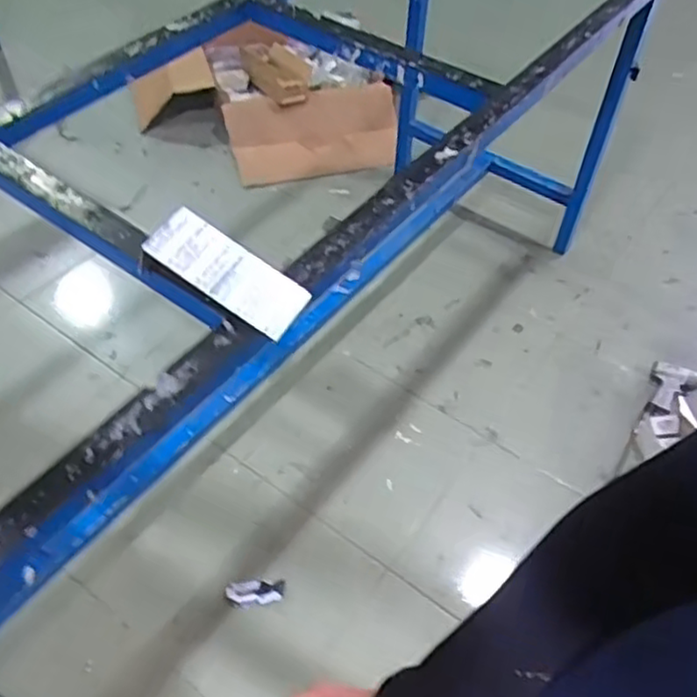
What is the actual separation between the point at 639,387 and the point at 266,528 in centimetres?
100.4

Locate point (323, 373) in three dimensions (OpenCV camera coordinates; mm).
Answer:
(-65, 63, 1794)

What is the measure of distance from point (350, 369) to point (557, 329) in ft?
1.91

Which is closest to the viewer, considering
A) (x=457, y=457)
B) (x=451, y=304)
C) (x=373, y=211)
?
(x=373, y=211)

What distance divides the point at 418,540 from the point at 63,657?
0.73 m

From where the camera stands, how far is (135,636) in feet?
4.55

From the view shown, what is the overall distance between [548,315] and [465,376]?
0.34 metres

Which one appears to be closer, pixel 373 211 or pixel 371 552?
pixel 373 211

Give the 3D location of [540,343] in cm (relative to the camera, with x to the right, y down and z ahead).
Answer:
(50.9, -1.4, 185.9)

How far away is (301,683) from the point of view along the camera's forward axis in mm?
1353

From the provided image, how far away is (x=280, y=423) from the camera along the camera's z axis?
1660mm

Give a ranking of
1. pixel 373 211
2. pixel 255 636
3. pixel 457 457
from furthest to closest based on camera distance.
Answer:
pixel 457 457
pixel 255 636
pixel 373 211

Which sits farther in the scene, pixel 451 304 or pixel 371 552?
pixel 451 304

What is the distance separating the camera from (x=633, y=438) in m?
1.65

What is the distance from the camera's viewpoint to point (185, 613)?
1419 millimetres

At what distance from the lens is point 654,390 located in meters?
1.78

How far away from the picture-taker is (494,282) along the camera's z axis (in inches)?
78.86

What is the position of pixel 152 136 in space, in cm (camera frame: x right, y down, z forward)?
(-69.2, -75.1, 247.6)

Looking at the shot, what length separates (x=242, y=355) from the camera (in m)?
0.81

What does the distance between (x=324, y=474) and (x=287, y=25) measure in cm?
94.3

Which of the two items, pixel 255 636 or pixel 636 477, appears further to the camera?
pixel 255 636

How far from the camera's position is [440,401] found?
5.685 ft

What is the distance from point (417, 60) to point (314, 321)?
63.4cm
